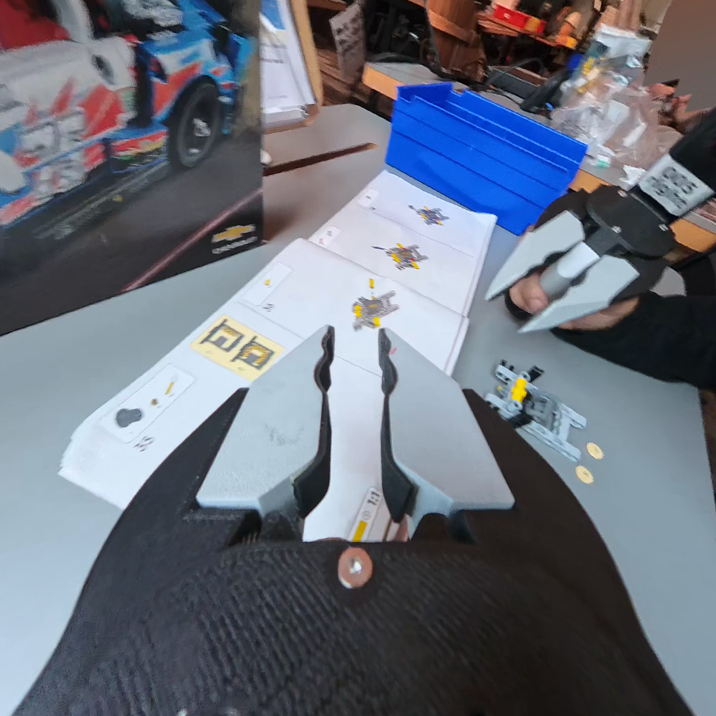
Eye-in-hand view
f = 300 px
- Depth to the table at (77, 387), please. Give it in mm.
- about 190 mm
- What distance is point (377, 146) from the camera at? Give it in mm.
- about 568 mm
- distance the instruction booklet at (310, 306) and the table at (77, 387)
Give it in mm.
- about 170 mm
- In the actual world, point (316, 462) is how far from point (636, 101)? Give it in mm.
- about 869 mm
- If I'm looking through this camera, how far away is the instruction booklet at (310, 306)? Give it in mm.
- about 271 mm
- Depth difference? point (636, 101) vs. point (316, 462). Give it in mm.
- about 482 mm
